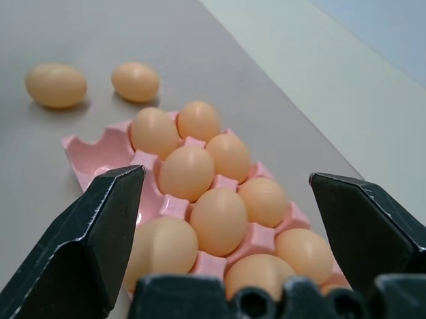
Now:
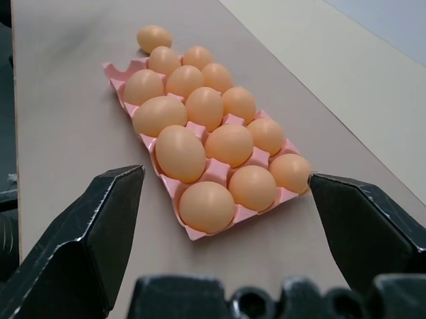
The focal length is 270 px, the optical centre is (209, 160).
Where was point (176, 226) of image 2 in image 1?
out of view
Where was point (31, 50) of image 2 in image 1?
out of view
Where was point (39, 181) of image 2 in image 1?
out of view
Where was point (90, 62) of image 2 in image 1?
[45, 120]
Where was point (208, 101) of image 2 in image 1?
[228, 215]
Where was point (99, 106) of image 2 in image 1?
[60, 203]
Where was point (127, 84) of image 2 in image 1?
hidden
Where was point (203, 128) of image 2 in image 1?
[223, 259]
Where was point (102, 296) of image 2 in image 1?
on the gripper
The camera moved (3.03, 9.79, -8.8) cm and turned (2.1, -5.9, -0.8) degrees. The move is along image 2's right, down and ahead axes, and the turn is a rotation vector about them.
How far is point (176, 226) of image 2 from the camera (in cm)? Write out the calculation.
In image 1: out of view, so can't triangulate
Estimated depth ~ 21.9 cm
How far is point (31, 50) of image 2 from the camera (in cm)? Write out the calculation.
In image 1: out of view, so can't triangulate
Estimated depth ~ 33.8 cm
